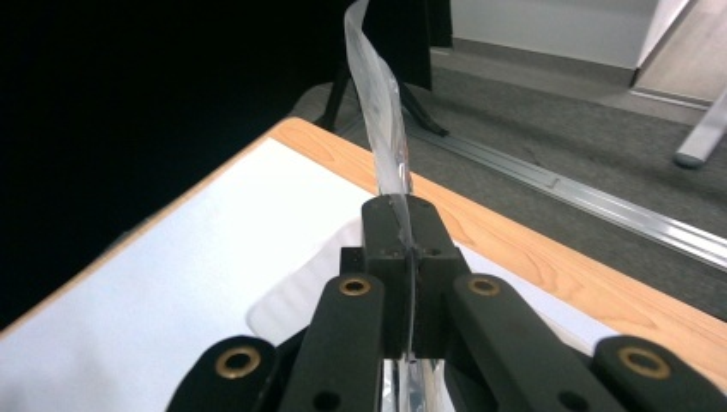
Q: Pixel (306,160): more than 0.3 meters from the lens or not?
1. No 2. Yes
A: 2
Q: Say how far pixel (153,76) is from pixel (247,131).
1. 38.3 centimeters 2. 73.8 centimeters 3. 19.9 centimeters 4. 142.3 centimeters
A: 1
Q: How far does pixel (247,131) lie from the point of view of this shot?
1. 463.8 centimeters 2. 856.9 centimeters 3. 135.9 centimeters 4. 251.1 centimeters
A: 3
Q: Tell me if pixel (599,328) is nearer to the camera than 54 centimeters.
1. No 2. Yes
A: 2
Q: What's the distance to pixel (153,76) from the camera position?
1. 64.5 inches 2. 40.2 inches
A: 2
